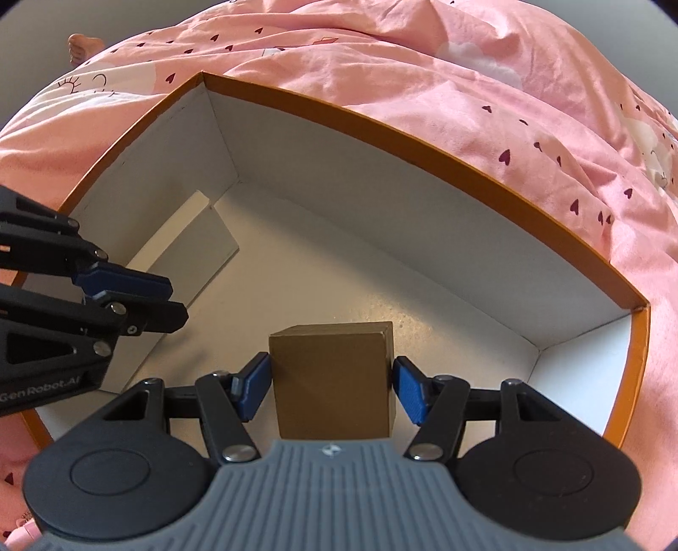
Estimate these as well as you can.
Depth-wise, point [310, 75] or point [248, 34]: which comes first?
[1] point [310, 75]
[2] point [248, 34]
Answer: 1
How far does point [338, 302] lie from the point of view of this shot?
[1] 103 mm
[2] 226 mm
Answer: 2
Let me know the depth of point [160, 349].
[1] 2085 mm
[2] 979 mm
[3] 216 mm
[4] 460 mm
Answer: 3
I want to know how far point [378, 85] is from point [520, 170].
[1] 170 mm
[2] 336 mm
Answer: 1
